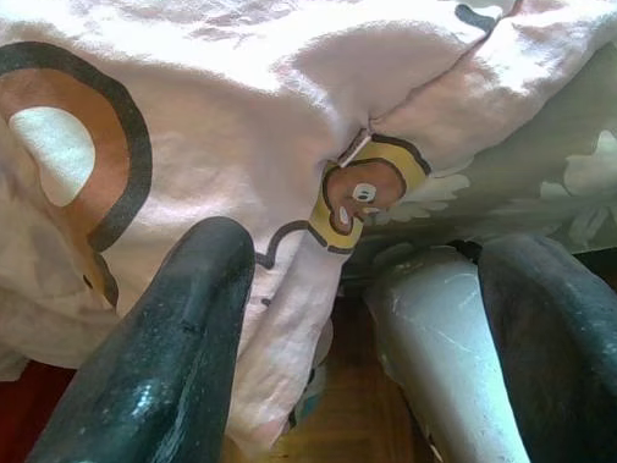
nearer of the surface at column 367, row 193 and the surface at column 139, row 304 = surface at column 139, row 304
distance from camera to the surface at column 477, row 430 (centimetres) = 18.0
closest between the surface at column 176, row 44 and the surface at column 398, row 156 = surface at column 176, row 44
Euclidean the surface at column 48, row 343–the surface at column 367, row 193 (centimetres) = 22.9
